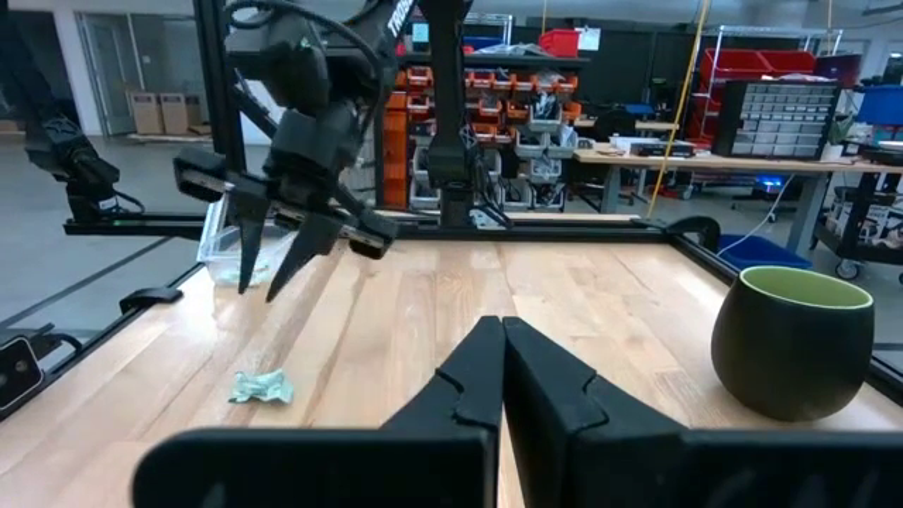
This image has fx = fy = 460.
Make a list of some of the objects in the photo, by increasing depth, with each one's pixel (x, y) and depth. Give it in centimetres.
1. black cup: [788, 343], 33.3 cm
2. crumpled paper: [274, 385], 38.3 cm
3. wooden workbench: [356, 336], 46.6 cm
4. orange storage bin: [484, 79], 212.5 cm
5. orange storage bin: [515, 110], 217.8 cm
6. red storage bin: [558, 43], 225.3 cm
7. green potted plant: [838, 131], 241.9 cm
8. blue plastic bin: [882, 105], 247.7 cm
9. blue plastic bin: [755, 250], 258.2 cm
10. wooden workbench: [814, 175], 269.5 cm
11. red storage bin: [782, 62], 337.3 cm
12. red storage bin: [732, 64], 344.7 cm
13. cardboard box: [146, 106], 474.4 cm

